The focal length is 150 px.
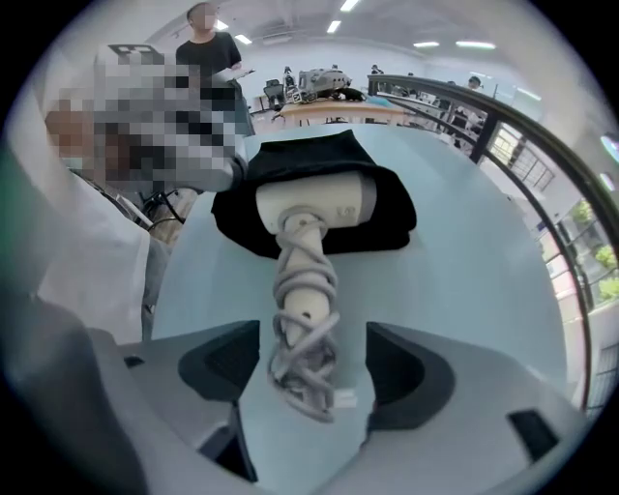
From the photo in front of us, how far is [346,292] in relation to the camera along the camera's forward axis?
0.483ft

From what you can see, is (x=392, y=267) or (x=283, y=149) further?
(x=283, y=149)

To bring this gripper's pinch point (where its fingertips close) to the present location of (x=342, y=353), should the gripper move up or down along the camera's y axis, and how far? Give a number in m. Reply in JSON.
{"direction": "down", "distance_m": 0.043}

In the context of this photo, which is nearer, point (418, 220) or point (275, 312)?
point (275, 312)

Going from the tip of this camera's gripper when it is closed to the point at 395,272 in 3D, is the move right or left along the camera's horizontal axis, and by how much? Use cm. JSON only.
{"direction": "right", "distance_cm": 10.3}

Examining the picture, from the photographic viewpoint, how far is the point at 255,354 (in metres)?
0.075

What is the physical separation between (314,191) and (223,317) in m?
0.167

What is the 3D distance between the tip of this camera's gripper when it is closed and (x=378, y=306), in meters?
0.082

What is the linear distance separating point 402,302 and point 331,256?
0.093 m

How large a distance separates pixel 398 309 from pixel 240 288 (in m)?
0.176

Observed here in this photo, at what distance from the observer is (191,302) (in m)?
0.152

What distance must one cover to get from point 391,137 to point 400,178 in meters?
0.246

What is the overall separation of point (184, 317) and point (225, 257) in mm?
98

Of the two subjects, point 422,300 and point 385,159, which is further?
point 385,159

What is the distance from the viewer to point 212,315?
14.3 centimetres

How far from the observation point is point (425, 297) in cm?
13.3

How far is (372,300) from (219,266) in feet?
0.628

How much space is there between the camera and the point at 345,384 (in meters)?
0.103

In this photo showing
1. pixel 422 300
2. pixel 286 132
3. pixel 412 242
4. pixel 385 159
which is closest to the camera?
pixel 422 300

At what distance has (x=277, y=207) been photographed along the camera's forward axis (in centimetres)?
14.2

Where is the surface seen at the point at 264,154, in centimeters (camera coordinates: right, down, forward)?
(-11.2, -23.2, 30.9)

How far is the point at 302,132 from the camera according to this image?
1.310 feet

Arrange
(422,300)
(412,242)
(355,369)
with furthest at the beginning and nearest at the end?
(412,242) > (422,300) > (355,369)

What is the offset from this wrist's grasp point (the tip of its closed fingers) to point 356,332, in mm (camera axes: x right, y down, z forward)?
(51, 26, 20)

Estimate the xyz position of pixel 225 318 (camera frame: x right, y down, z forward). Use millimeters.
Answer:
(-95, 77, 141)

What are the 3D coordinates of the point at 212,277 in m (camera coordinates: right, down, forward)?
(-0.128, 0.036, 0.167)

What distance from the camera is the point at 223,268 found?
173 millimetres
